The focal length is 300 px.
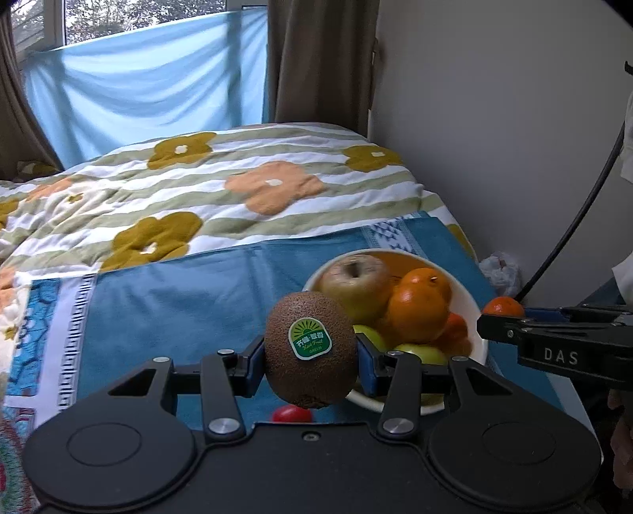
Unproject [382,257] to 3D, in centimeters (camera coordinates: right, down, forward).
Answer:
(8.7, -2.2, 35.3)

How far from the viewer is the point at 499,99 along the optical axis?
2.131 feet

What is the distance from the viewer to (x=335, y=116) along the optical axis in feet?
4.518

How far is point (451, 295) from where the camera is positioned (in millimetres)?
300

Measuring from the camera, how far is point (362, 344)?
13.0 centimetres

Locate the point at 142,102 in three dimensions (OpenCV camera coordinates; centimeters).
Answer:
(-85.0, -86.6, 112.0)

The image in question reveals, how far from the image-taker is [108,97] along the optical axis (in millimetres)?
1010

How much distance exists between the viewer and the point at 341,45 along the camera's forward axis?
3.600 feet

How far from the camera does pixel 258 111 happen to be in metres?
1.413

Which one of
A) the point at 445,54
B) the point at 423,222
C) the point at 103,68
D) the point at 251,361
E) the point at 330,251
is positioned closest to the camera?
the point at 251,361

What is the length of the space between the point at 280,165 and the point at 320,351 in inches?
35.77

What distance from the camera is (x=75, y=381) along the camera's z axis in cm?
23.1

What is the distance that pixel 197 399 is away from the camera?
245 millimetres

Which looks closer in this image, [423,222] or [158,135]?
[423,222]

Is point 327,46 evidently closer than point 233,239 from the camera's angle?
No

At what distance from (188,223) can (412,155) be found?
949 millimetres

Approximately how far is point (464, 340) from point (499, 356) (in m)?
0.070

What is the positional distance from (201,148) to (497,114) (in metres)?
1.046

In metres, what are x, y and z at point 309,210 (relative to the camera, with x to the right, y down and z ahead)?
(-0.004, -0.173, 0.789)

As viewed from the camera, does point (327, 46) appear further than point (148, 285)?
Yes

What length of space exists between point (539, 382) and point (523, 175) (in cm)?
69.3

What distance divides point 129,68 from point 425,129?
1.410 metres

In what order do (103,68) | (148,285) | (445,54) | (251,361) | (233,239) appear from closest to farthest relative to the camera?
(251,361), (148,285), (233,239), (445,54), (103,68)
